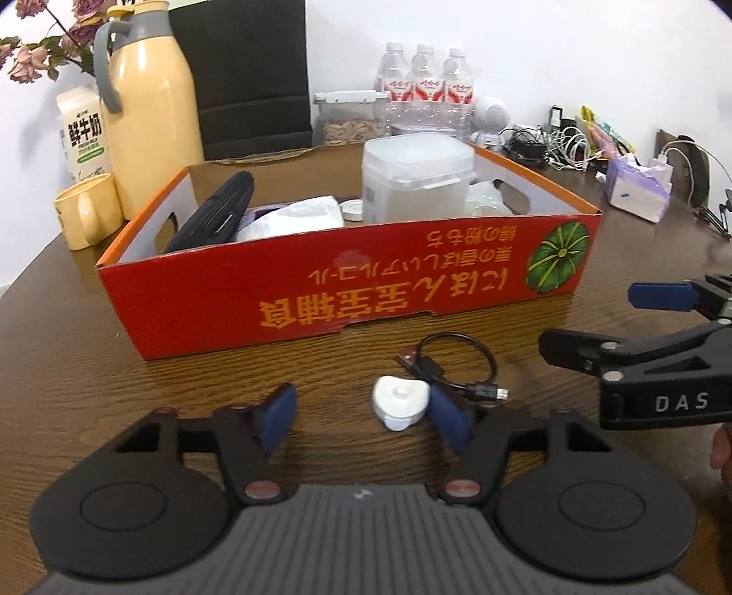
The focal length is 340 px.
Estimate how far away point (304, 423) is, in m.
0.16
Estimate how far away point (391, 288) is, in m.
0.19
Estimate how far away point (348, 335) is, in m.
0.20
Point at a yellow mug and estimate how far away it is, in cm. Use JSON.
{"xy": [87, 209], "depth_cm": 28.7}
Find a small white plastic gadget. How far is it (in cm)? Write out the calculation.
Position in the image: (400, 401)
Opposite edges: (395, 430), (403, 378)
Size in the image = √((403 - 395)² + (430 - 378)²) = 53 px
Actual size ≈ 2.5 cm
Depth = focal length × actual size / size in the image = 340 × 2.5 / 53 = 16.0 cm
